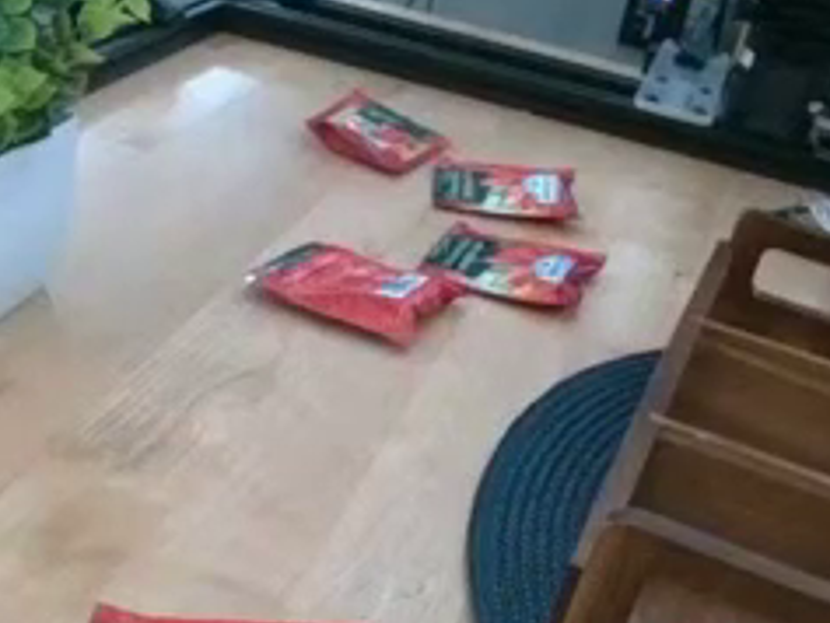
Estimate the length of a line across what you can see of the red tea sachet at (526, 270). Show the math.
True span ≈ 7.2 cm
Edge pixels: (431, 250), (585, 283)
Span in the image = √((585 - 431)² + (283 - 250)²) = 157 px
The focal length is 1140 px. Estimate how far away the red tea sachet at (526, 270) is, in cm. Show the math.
Distance = focal length × true span / span in the image = 1140 × 7.2 / 157 = 52.3 cm
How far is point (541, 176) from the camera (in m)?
0.60
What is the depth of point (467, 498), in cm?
37.8
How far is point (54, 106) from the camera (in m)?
0.38
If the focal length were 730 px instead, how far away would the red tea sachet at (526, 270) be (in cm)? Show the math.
Distance = focal length × true span / span in the image = 730 × 7.2 / 157 = 33.5 cm
